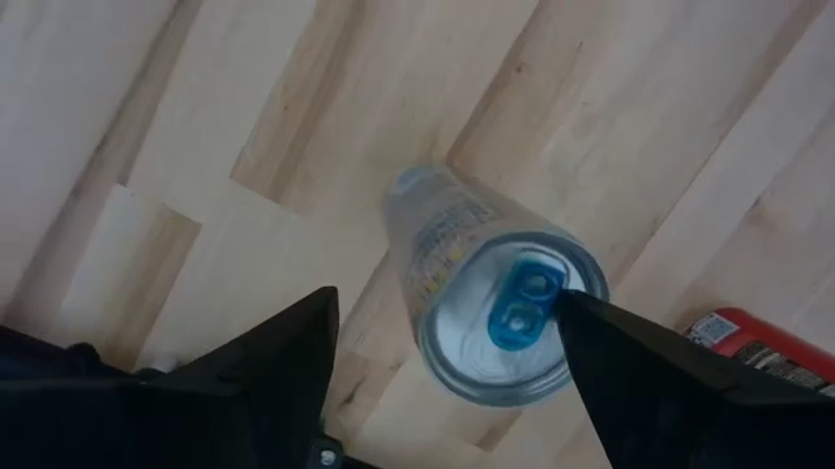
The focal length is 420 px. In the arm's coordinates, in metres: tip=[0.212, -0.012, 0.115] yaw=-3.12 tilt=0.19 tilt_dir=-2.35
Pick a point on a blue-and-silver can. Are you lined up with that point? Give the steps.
Blue-and-silver can: at (489, 306)
Going straight down, the gripper lands at: (459, 312)
Offset right in the picture ≈ 0.008 m
Offset up in the picture ≈ 0.001 m
Picture right, in the arm's axes = (cos(yaw), sin(yaw)) = (cos(-3.12), sin(-3.12)) = (-1.000, -0.022)
Picture up, in the arm's axes = (-sin(yaw), cos(yaw)) = (0.022, -1.000)
Move = offset right × picture right + offset up × picture up = 0.008 × (-1.000, -0.022) + 0.001 × (0.022, -1.000) = (-0.008, -0.001) m
Target = tip + move = (0.212, -0.012) + (-0.008, -0.001) = (0.204, -0.013) m
Length of the move = √((-0.008)² + (-0.001)²) = 0.008 m
Lined up (within 0.02 m)? 0.008 < 0.02, so yes
